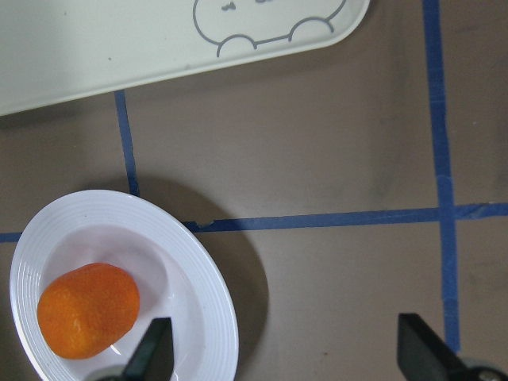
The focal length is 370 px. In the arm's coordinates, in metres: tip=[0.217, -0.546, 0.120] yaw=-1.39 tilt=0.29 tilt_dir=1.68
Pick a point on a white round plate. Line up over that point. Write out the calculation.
White round plate: pixel (115, 228)
Going straight down, the gripper lands at: (320, 249)
Gap right in the image ≈ -0.164 m
Gap up in the image ≈ 0.017 m
Image right, in the arm's axes = (cos(yaw), sin(yaw)) = (cos(-1.39), sin(-1.39)) = (0.180, -0.984)
Image up, in the arm's axes = (-sin(yaw), cos(yaw)) = (0.984, 0.180)
Move = gap right × image right + gap up × image up = -0.164 × (0.180, -0.984) + 0.017 × (0.984, 0.180) = (-0.013, 0.164) m
New position = tip + move = (0.217, -0.546) + (-0.013, 0.164) = (0.204, -0.382) m
Distance to move = √((-0.013)² + 0.164²) = 0.165 m
Lined up to begin with (within 0.02 m)? 0.165 ≥ 0.02, so no
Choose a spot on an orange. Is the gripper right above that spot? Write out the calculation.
Orange: pixel (89, 307)
Going straight down, the gripper lands at: (320, 249)
Gap right in the image ≈ -0.164 m
Gap up in the image ≈ -0.037 m
Image right, in the arm's axes = (cos(yaw), sin(yaw)) = (cos(-1.39), sin(-1.39)) = (0.180, -0.984)
Image up, in the arm's axes = (-sin(yaw), cos(yaw)) = (0.984, 0.180)
Move = gap right × image right + gap up × image up = -0.164 × (0.180, -0.984) + (-0.037) × (0.984, 0.180) = (-0.066, 0.155) m
New position = tip + move = (0.217, -0.546) + (-0.066, 0.155) = (0.151, -0.391) m
Distance to move = √((-0.066)² + 0.155²) = 0.168 m
Lined up (within 0.02 m)? 0.168 ≥ 0.02, so no
